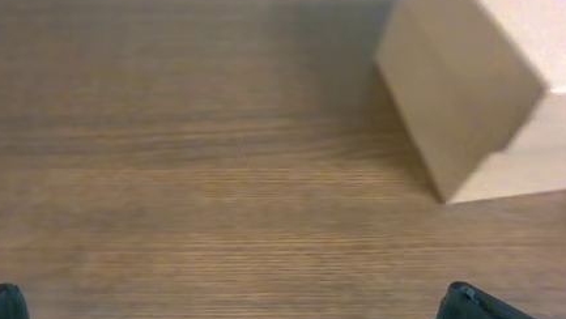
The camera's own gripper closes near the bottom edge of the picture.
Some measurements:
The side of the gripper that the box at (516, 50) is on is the right.
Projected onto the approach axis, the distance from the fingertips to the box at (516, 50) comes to 123 millimetres.
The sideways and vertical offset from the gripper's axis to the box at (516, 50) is 128 millimetres right and 30 millimetres up.
